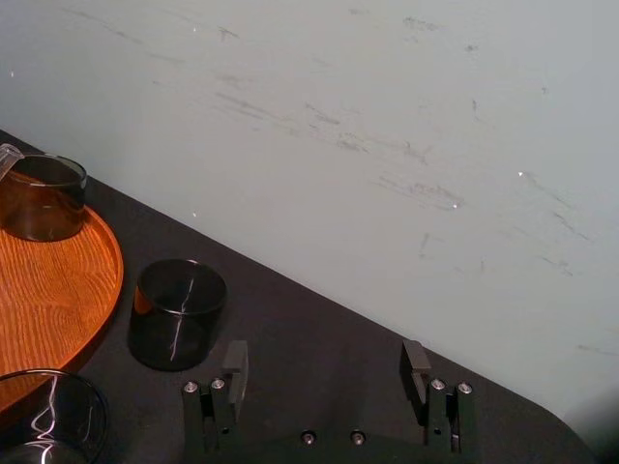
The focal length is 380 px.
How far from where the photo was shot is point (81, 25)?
1.416 ft

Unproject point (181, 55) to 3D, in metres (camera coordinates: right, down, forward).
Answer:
(-0.140, -0.196, 0.407)

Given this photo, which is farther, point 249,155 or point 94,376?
point 249,155

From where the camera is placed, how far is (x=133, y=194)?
1.613 feet

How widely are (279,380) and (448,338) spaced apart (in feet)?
0.72

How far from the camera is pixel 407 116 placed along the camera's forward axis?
0.36 metres

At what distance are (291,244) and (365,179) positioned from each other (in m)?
0.12

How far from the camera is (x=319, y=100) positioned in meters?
0.38

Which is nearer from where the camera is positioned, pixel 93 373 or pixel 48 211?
pixel 93 373

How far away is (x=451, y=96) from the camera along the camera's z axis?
0.35 metres

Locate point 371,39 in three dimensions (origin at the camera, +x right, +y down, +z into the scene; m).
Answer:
(0.056, -0.183, 0.349)

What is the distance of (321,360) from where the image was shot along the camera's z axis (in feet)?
1.16

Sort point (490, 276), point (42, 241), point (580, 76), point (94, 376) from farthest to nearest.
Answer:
point (490, 276), point (42, 241), point (580, 76), point (94, 376)

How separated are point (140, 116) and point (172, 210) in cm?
11.7

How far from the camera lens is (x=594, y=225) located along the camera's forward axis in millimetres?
351

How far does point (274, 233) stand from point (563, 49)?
324 mm

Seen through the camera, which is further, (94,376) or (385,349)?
(385,349)

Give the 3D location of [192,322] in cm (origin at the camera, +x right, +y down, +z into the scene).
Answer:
(-8.2, 5.8, 26.2)

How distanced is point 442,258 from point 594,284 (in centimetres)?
14.4

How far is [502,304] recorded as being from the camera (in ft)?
1.32

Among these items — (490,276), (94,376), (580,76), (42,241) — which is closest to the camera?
(94,376)

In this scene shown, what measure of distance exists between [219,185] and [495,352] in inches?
14.52

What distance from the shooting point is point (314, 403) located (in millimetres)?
305
